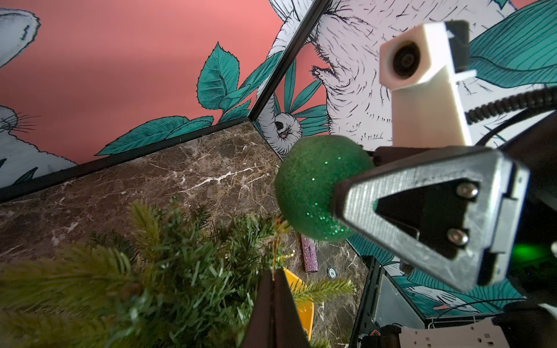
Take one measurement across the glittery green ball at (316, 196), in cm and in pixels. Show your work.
Actual size: about 4.9 cm
Endpoints: (305, 234), (335, 135)
Size in pixels = sqrt((335 - 305)^2 + (234 - 135)^2) = 103 px
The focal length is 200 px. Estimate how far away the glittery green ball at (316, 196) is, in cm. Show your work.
Depth = focal length * actual size / size in pixels = 200 * 4.9 / 103 = 9.5 cm
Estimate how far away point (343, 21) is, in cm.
55.8
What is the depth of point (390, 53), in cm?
12.3
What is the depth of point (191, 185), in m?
0.522
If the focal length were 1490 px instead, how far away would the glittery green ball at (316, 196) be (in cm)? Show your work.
Depth = focal length * actual size / size in pixels = 1490 * 4.9 / 103 = 70.9 cm
